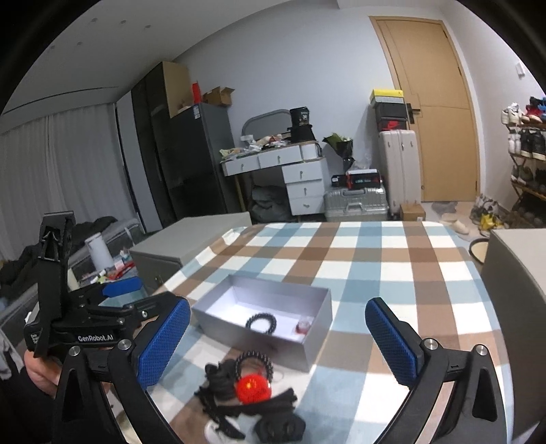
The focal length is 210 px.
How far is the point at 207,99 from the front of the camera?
1.961m

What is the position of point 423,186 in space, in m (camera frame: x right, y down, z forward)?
(1.477, -0.520, 1.744)

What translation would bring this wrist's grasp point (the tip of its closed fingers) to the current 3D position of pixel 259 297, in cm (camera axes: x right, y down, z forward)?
(-3.3, 6.3, 20.9)

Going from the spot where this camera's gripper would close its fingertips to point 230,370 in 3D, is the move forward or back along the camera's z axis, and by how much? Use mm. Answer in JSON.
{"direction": "forward", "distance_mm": 79}

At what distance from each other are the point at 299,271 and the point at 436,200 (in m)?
2.130

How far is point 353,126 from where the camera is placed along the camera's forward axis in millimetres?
1764

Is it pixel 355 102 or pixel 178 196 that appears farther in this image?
pixel 178 196

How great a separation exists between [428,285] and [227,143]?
7.595ft

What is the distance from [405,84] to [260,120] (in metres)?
1.582

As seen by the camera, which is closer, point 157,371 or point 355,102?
point 157,371

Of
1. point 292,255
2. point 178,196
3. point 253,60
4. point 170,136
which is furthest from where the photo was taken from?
point 178,196

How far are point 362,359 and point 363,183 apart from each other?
53.34 inches

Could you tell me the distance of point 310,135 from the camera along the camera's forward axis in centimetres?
163.4

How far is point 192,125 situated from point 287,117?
979mm

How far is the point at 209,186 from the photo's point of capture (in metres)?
2.064

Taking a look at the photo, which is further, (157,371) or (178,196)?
(178,196)

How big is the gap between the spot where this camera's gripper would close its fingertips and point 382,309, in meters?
0.063

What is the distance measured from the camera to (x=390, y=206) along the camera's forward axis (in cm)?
150.0

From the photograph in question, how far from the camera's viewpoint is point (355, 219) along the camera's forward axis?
4.749 ft

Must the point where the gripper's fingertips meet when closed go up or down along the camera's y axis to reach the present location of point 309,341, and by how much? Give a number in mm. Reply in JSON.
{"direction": "down", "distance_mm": 75}

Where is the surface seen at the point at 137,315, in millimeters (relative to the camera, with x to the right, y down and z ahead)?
(-109, 60, 128)

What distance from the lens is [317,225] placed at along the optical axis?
652 mm

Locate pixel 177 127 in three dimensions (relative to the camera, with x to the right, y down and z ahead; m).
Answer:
(-1.106, -1.191, 1.881)

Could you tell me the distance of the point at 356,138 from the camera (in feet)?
5.931

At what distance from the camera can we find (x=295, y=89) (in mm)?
1773

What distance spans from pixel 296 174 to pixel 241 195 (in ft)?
2.335

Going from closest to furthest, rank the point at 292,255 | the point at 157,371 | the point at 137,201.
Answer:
1. the point at 157,371
2. the point at 292,255
3. the point at 137,201
